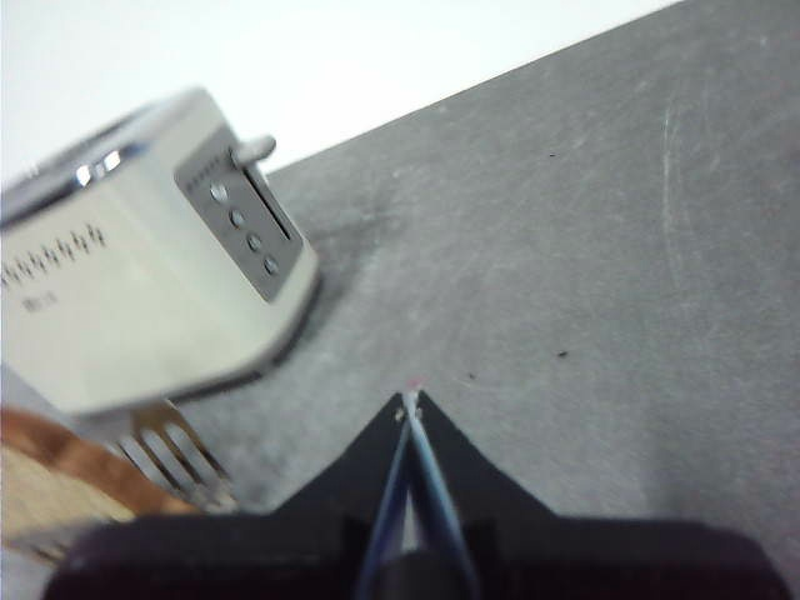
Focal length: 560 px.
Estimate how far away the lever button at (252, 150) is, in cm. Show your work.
Actual span ≈ 3.2 cm
Edges: (233, 161), (274, 140)
Apparent span = sqrt((274 - 233)^2 + (161 - 140)^2) = 46 px
Depth = focal length * actual span / apparent span = 560 * 3.2 / 46 = 39.0 cm
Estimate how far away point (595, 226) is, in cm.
37.6
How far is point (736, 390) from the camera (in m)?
0.240
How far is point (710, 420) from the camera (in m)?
0.235
